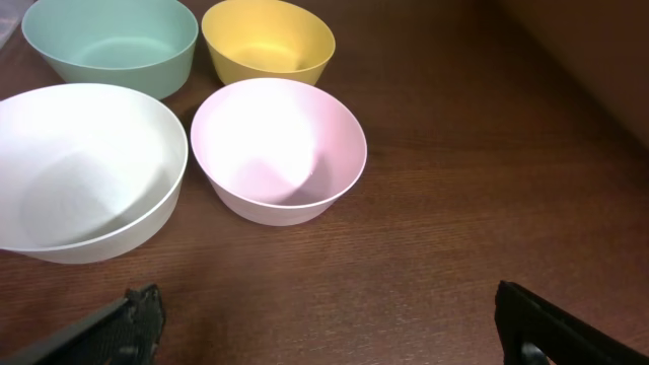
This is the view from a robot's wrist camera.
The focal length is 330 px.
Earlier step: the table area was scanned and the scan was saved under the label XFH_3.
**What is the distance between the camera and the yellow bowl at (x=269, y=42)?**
14.0 in.

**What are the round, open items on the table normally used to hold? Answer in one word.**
Food

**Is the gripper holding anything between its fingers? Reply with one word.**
No

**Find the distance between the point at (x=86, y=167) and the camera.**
9.2 in.

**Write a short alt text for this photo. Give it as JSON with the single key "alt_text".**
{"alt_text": "Colorful empty bowls on a dark wooden table, with black gripper fingers at the bottom edge"}

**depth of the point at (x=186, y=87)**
12.0 in.

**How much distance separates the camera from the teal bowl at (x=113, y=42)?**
12.1 in.

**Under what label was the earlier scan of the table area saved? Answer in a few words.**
XFH_3

